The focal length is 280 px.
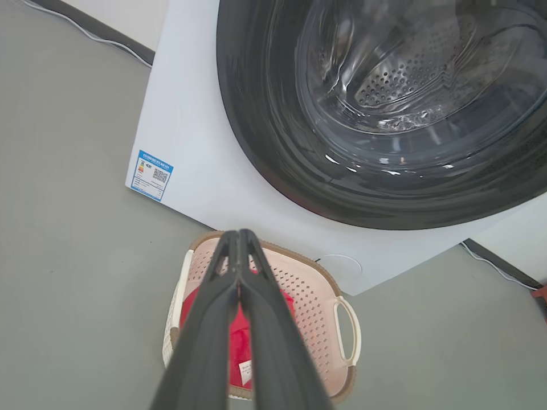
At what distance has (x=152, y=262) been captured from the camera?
1.820ft

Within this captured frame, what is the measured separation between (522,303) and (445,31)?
5.107 ft

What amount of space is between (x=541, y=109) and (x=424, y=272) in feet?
2.735

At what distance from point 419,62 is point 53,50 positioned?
1.055 meters

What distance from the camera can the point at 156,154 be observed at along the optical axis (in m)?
0.534

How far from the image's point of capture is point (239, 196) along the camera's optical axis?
1.895ft

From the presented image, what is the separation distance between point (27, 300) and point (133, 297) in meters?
0.164

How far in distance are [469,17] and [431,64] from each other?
0.064 meters

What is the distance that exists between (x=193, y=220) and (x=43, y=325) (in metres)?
0.366

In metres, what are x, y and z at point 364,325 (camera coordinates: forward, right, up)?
(0.760, 0.247, -0.325)

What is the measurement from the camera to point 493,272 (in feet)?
4.675

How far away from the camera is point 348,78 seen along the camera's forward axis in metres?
0.441

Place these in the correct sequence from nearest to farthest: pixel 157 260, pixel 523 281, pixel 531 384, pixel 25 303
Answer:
pixel 25 303, pixel 157 260, pixel 531 384, pixel 523 281

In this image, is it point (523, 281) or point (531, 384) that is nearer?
point (531, 384)

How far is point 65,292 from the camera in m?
0.428

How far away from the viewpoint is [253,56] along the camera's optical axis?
38.5 centimetres

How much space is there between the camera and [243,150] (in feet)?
1.538

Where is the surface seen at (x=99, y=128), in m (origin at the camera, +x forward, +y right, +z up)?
(0.727, -0.478, 0.214)

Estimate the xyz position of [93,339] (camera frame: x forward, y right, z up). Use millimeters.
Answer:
(408, -290, -218)

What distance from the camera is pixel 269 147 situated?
46.2cm

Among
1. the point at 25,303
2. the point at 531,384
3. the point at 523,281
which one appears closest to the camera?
the point at 25,303
